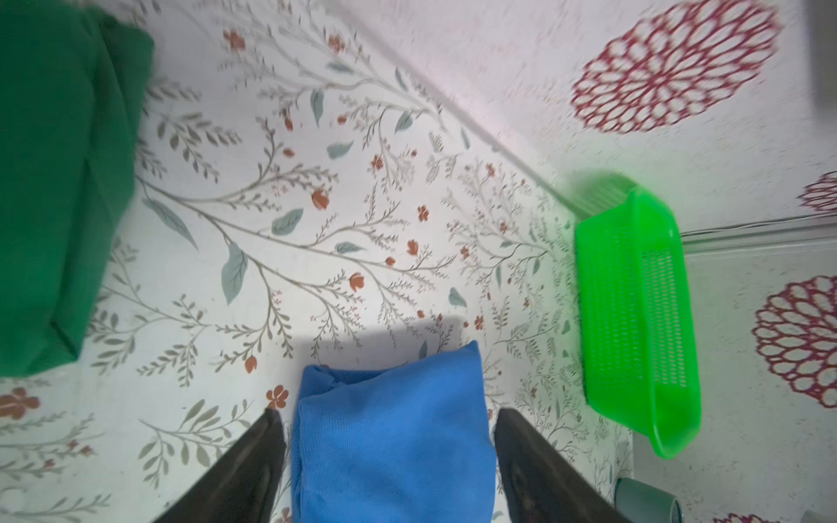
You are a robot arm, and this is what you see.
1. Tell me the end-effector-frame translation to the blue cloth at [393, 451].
Right: 0.2 cm / down: 13.8 cm / forward: 7.9 cm
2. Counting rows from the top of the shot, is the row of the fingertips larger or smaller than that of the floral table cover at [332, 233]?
Larger
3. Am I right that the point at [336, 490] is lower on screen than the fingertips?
Yes
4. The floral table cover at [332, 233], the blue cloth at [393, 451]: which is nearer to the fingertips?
The blue cloth
